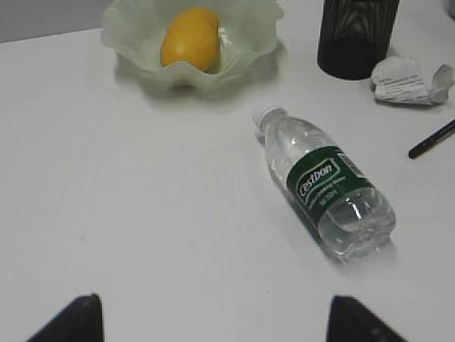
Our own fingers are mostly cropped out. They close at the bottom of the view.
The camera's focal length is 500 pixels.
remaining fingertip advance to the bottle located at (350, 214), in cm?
Approx. 26.3 cm.
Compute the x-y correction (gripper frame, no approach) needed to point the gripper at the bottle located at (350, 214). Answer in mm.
Right by 112 mm / down by 80 mm.
